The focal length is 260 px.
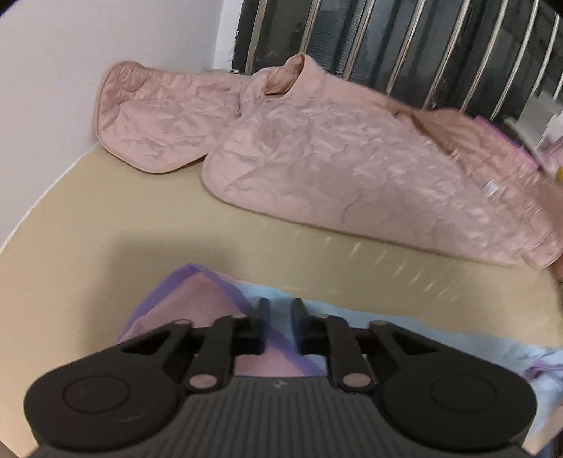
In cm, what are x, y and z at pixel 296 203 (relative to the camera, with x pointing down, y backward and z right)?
(-3.7, -25.5, 1.6)

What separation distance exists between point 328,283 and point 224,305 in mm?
90

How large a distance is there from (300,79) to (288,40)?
20.5cm

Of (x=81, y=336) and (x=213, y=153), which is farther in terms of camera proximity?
(x=213, y=153)

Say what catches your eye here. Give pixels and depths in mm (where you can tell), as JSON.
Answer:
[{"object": "quilted pink jacket", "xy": [316, 155], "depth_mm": 335}, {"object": "white wall", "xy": [52, 88]}]

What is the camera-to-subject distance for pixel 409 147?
0.477 metres

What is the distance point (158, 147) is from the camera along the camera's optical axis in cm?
28.3

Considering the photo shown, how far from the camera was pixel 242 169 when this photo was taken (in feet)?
0.888

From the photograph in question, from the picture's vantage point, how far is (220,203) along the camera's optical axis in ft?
0.815

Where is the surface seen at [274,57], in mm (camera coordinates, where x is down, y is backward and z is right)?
(-544, -650, -17)

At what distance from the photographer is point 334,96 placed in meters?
0.590

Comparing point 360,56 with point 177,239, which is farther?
point 360,56

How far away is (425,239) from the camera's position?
270 millimetres

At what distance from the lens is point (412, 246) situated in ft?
0.854

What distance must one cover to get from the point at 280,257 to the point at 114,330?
14.1 cm

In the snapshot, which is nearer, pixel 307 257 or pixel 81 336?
pixel 81 336

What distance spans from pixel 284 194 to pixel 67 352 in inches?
9.25

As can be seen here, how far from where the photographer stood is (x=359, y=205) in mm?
279
